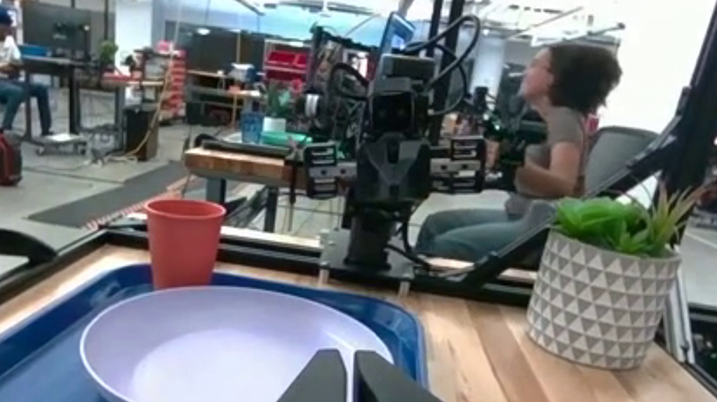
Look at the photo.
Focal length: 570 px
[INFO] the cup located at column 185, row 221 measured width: 0.06 meters.
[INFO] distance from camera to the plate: 0.48 meters.
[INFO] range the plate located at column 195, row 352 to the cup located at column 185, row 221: 0.12 meters.
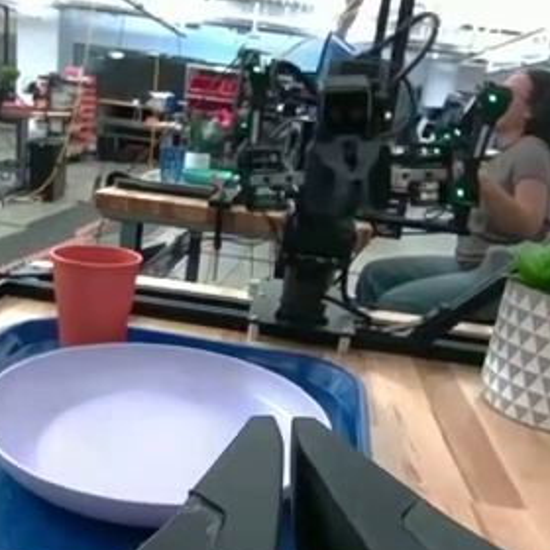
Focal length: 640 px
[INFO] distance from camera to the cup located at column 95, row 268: 0.53 meters.
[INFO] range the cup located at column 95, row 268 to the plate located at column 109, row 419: 0.13 meters.
